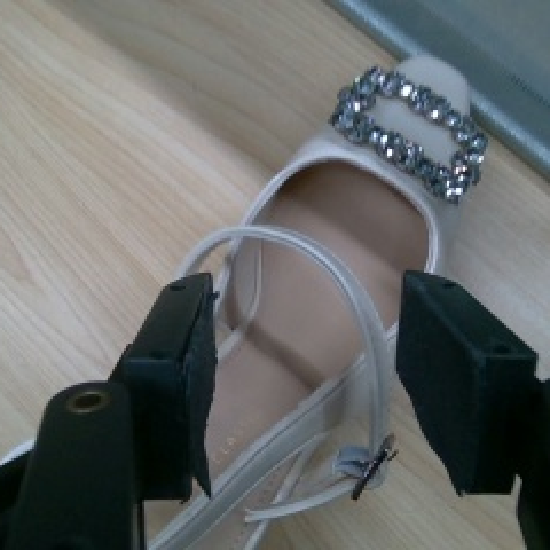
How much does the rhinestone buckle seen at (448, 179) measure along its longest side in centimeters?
~5.7 centimetres

